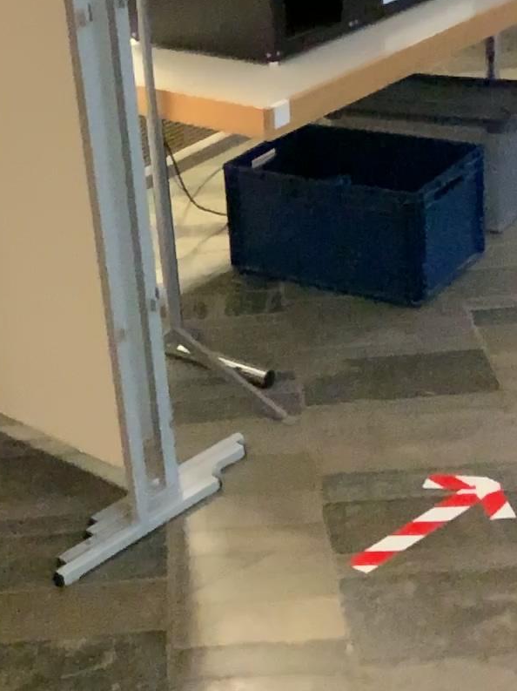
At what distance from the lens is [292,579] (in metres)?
2.62

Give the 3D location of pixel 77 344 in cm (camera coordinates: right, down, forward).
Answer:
(-35, 0, 265)

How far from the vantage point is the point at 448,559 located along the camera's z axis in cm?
263

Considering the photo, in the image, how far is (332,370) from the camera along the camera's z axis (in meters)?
3.33

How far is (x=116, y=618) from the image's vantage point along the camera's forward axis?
254 cm

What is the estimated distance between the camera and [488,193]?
398 centimetres

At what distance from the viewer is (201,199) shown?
149 inches

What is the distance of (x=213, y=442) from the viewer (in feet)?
9.88

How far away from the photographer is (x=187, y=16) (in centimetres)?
312

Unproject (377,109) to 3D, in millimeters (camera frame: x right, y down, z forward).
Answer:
(344, -685, 4012)

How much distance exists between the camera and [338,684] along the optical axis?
2.35 m
